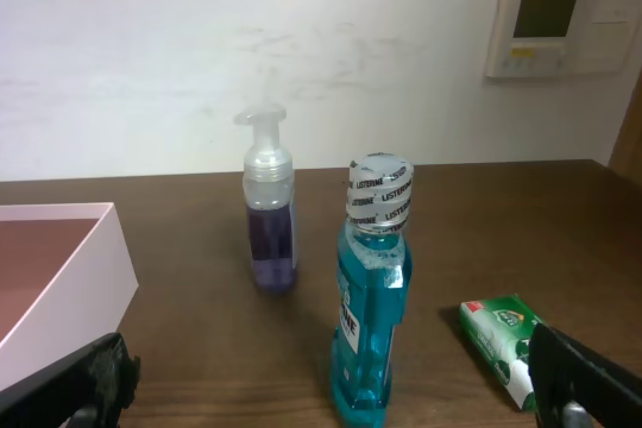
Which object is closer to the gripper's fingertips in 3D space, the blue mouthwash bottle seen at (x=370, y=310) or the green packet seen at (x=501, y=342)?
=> the blue mouthwash bottle
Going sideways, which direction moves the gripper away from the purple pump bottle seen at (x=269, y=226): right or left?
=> right
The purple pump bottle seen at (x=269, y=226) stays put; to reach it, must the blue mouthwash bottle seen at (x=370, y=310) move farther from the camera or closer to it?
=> farther
